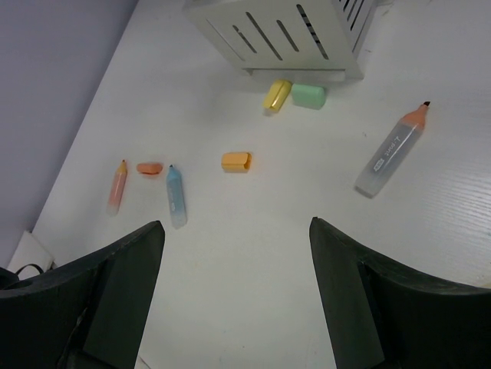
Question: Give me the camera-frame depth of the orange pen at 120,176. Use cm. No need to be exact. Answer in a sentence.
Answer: The range from the camera to the orange pen at 120,176 is 54 centimetres.

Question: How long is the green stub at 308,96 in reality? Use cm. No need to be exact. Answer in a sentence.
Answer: The object referred to as the green stub at 308,96 is roughly 4 centimetres long.

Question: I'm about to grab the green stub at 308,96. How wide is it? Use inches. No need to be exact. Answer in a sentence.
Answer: A grasp on the green stub at 308,96 requires a jaw opening of about 1 inch.

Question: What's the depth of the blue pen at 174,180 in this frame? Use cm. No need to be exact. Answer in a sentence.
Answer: Seen from the camera, the blue pen at 174,180 lies at a depth of 45 centimetres.

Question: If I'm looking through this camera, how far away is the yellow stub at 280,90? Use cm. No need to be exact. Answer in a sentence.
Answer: Measured from the camera, the yellow stub at 280,90 is 39 centimetres away.

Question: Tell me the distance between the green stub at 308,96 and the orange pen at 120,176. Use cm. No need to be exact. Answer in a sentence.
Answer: The straight-line distance between the green stub at 308,96 and the orange pen at 120,176 is 36 centimetres.

